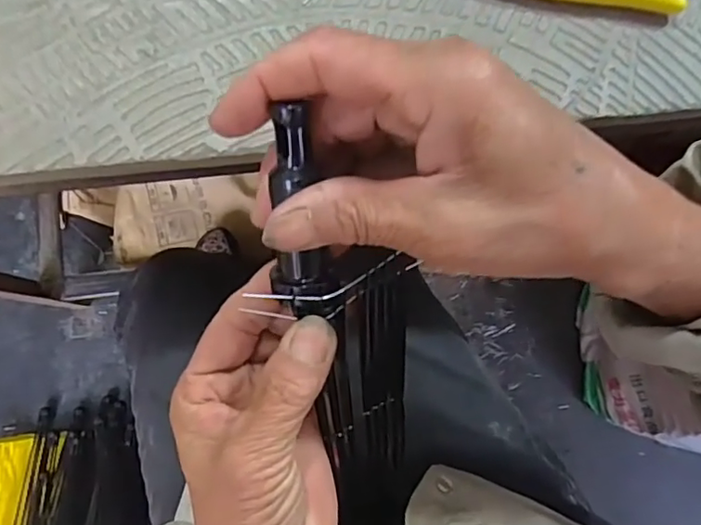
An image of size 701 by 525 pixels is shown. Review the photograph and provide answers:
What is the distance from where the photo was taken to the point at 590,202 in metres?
0.16

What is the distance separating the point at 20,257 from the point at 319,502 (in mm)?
1039

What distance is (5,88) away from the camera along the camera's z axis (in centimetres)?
26.9

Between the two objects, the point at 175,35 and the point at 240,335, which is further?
the point at 175,35

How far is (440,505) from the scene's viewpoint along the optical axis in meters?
0.38

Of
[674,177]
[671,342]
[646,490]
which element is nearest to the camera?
[671,342]

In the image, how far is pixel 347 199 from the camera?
0.554ft

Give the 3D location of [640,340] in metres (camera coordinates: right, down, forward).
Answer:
(0.107, 0.029, 0.215)

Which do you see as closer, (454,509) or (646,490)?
(454,509)

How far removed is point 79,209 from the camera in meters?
1.04

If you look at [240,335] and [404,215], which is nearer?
[404,215]

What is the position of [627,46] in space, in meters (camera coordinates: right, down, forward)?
(0.144, -0.112, 0.304)

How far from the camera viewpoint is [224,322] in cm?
22.1

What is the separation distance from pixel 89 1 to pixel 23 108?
63 mm

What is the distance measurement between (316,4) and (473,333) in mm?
885

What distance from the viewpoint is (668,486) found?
948 mm

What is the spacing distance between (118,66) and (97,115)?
26 mm

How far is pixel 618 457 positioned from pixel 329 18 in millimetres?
984

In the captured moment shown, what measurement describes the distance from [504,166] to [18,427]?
3.675 feet

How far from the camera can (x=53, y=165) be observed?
265 mm

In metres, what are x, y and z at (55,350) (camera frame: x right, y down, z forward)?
(-0.534, 0.159, 1.024)

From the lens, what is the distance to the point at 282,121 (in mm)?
174

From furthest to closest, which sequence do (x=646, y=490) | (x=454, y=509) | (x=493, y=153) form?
(x=646, y=490) > (x=454, y=509) > (x=493, y=153)
